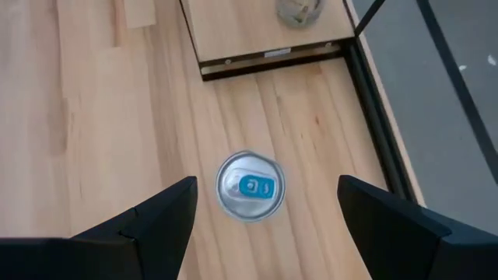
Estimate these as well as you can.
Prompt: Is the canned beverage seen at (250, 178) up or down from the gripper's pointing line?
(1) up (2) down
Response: (2) down

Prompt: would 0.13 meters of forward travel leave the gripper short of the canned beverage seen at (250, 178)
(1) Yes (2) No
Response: (2) No

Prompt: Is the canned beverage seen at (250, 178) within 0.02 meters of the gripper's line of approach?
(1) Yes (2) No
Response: (2) No

